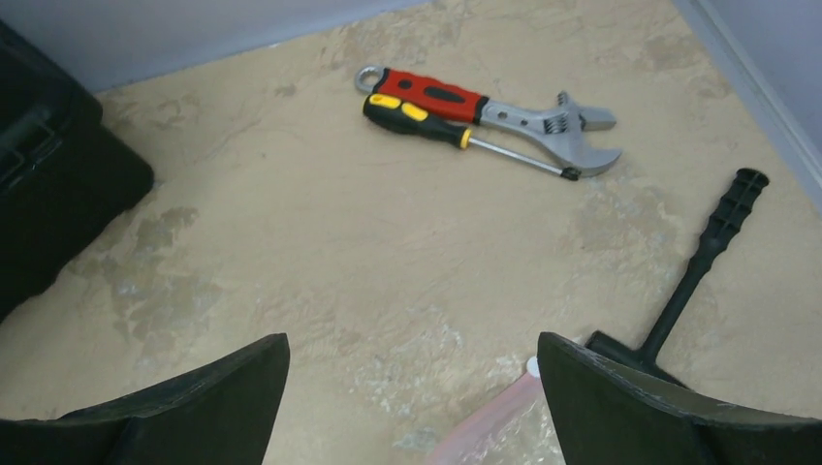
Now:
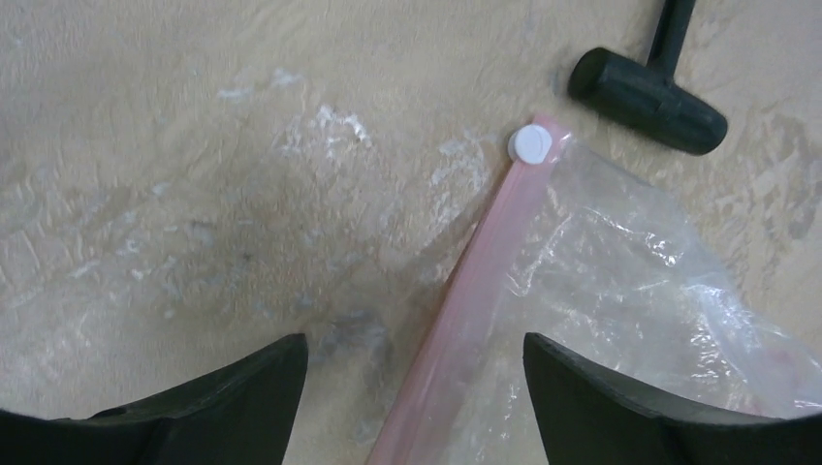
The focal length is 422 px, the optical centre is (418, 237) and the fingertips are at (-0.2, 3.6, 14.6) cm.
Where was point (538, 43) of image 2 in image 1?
[569, 320]
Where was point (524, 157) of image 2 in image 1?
[530, 372]
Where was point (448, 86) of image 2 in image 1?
[510, 330]
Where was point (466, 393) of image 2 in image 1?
out of view
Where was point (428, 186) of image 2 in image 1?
[485, 377]
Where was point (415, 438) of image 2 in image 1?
out of view
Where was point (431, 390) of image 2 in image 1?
out of view
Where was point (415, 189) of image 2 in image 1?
[477, 376]
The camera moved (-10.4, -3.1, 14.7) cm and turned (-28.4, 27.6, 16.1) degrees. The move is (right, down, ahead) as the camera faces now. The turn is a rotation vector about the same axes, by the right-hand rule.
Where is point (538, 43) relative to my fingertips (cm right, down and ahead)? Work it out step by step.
Match in image 1: (569, 320)
Lens distortion: small
Corrected for the turn = (569, 320) rotated by (28.4, -27.6, -16.1) degrees = (346, 89)
Parallax in x = 346 - 538 = -192 px
Pixels from centre = 346 - 418 = -72 px
Depth = (focal length * move right - pixels from centre * move ahead) / parallax = (422 * (-10.4) - (-72) * 14.7) / (-192) = (-4388.8 - (-1058.4)) / (-192) = -3330.4 / (-192) = 17.3 cm
Right of the camera ≈ 5.0 cm
Down from the camera ≈ -8.1 cm
From the fingertips = (right, down, depth) - fingertips = (5.0, -8.1, 17.3) - (-0.2, 3.6, 14.6) = (5.2, -11.7, 2.7) cm
Would closing now pinch that exact spot? no
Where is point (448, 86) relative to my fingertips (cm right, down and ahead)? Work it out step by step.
Match in image 1: (510, 330)
Lens distortion: small
Corrected for the turn = (510, 330) rotated by (28.4, -27.6, -16.1) degrees = (292, 114)
Parallax in x = 292 - 448 = -156 px
Pixels from centre = 292 - 418 = -126 px
Depth = (focal length * move right - pixels from centre * move ahead) / parallax = (422 * (-10.4) - (-126) * 14.7) / (-156) = (-4388.8 - (-1852.2)) / (-156) = -2536.6 / (-156) = 16.3 cm
Right of the camera = (x - centre x) * depth / focal length = (448 - 418) * 16.3 / 422 = 1.2 cm
Down from the camera = (y - centre y) * depth / focal length = (86 - 237) * 16.3 / 422 = -5.8 cm
From the fingertips = (right, down, depth) - fingertips = (1.2, -5.8, 16.3) - (-0.2, 3.6, 14.6) = (1.4, -9.4, 1.7) cm
Would closing now pinch that exact spot? no
